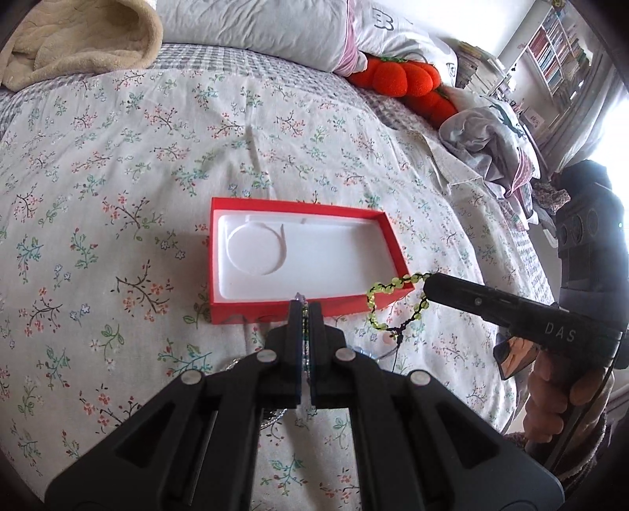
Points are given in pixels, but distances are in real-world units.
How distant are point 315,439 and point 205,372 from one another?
0.108 m

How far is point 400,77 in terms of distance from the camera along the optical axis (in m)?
0.598

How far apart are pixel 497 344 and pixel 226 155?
0.543 m

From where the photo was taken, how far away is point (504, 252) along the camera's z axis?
401mm

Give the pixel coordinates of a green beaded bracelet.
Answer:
[377, 302]

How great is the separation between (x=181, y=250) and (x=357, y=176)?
0.280 m

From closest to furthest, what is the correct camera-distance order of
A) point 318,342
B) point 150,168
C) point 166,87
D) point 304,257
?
point 318,342 < point 304,257 < point 150,168 < point 166,87

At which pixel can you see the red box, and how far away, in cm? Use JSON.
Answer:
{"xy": [275, 308], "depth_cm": 16.8}

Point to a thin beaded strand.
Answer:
(304, 337)

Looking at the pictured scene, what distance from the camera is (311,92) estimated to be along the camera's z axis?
423 millimetres

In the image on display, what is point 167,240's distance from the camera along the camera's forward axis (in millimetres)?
202

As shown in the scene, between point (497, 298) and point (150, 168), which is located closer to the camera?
point (497, 298)

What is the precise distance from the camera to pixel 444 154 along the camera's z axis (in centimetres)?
50.1

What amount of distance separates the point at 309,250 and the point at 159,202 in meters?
0.160

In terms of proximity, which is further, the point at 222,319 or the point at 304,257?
the point at 304,257

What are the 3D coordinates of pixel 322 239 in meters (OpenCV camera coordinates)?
(0.018, -0.008, 0.226)

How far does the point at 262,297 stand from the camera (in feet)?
0.588

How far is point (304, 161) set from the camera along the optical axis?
33.8 cm

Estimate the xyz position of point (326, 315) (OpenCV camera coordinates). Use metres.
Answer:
(0.021, 0.063, 0.221)

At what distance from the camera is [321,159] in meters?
0.372
